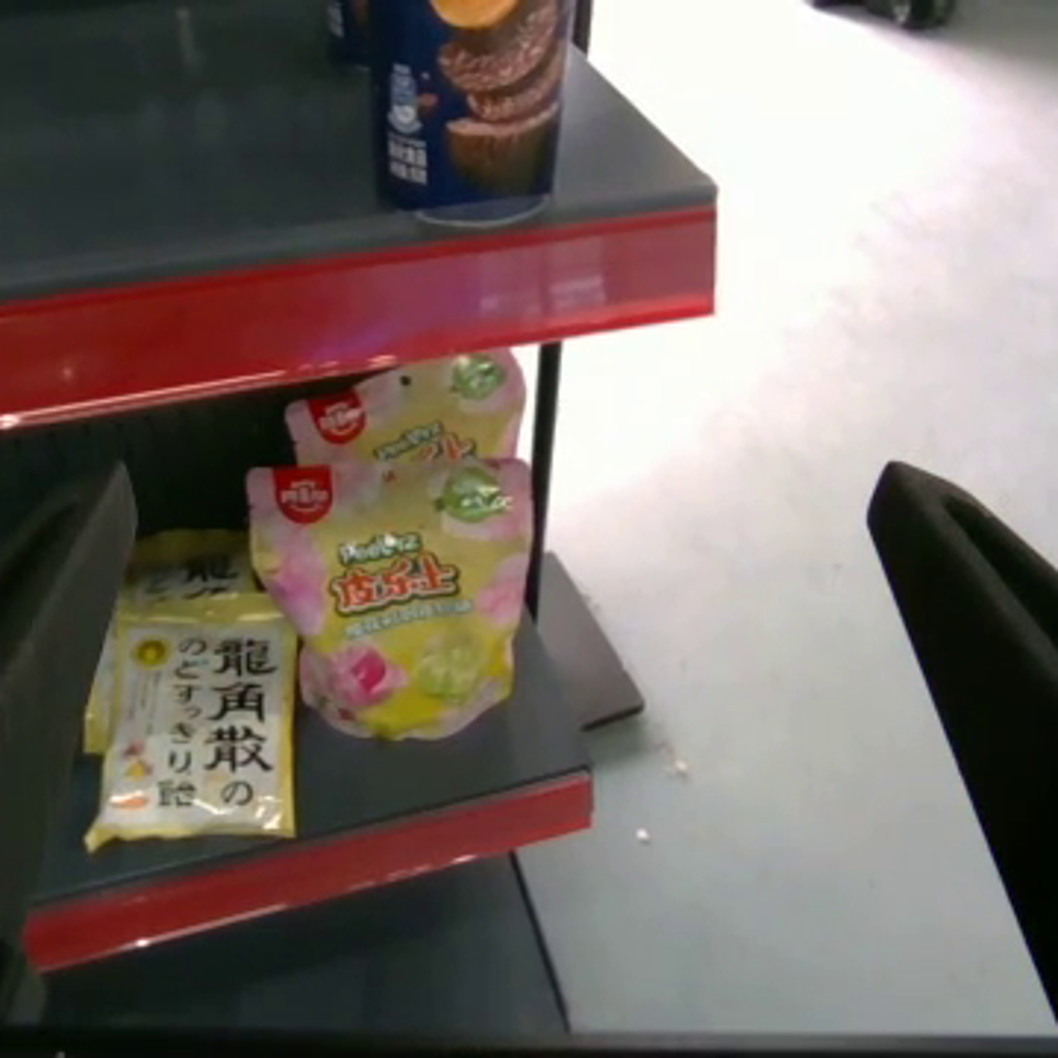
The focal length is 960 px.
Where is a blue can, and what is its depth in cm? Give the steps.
Position in the image: (468, 57)
Edges: (374, 111), (559, 111)
Size in pixels = 559 - 374 = 185 px
Physical size ≈ 6.2 cm
Depth = focal length · physical size / size in pixels = 960 · 6.2 / 185 = 32.2 cm
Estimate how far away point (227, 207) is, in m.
0.344
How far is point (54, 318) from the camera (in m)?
0.310
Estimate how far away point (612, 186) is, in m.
0.350
